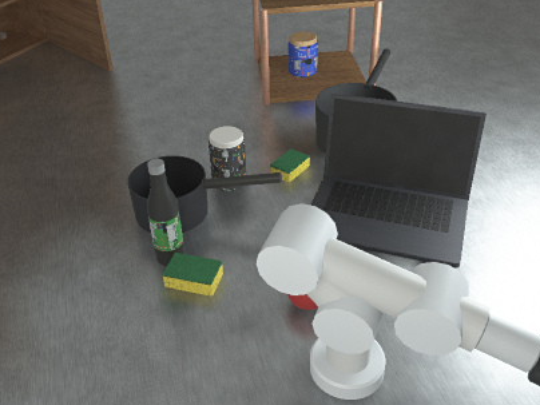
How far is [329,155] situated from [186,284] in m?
0.476

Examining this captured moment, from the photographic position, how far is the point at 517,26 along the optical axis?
7.035ft

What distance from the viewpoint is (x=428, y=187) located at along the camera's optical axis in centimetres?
137.0

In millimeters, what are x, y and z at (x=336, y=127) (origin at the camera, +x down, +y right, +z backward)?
(-170, 149, -1381)

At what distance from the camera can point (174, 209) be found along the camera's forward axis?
1151 millimetres

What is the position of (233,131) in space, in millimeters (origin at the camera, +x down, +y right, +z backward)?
(-162, -84, -1376)

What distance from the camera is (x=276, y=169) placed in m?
1.443

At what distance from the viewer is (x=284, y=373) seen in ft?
3.327

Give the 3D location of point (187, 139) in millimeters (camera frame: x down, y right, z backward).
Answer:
(-168, -220, -1607)

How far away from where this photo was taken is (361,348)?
0.898m

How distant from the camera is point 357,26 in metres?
2.194

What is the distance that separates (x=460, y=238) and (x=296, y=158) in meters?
0.425

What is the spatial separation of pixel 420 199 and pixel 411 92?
53.0 centimetres

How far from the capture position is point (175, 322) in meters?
1.104

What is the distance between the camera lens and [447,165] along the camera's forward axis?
4.383ft
